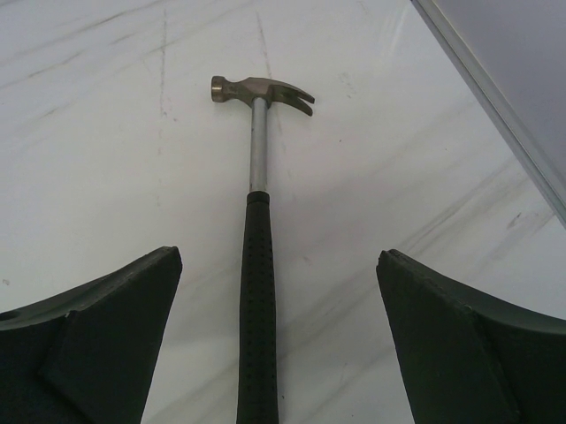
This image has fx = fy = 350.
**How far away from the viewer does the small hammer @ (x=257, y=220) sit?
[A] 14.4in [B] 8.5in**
B

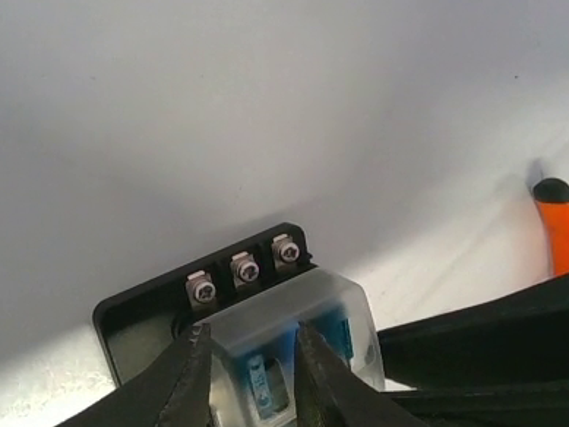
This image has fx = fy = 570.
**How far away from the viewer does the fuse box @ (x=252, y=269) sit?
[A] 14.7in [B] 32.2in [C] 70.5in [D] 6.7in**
D

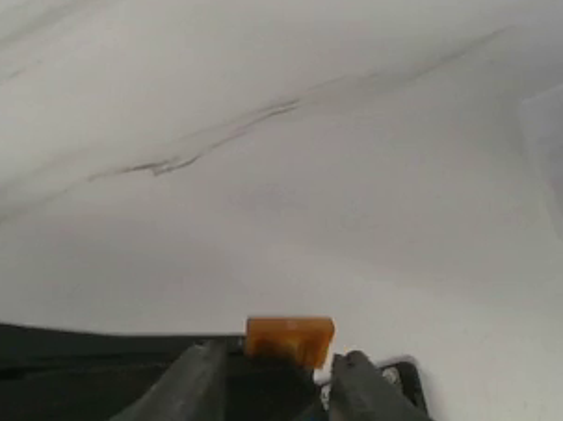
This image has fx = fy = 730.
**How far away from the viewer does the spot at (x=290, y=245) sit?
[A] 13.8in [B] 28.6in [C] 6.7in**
A

